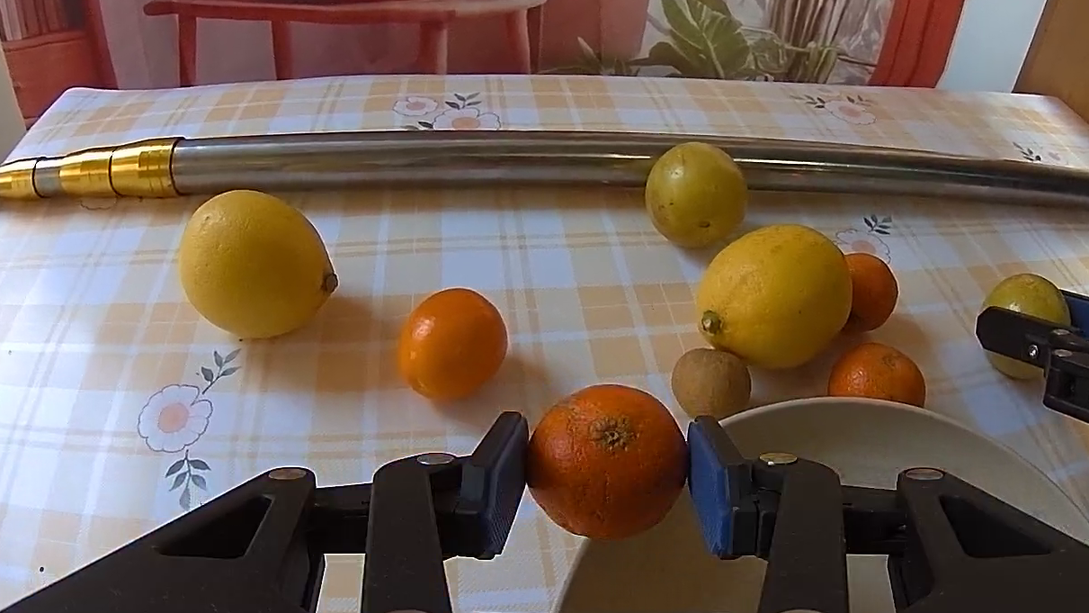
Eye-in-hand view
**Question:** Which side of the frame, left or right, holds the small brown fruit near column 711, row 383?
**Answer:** Right

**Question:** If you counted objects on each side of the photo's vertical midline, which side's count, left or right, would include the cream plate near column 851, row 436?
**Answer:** Right

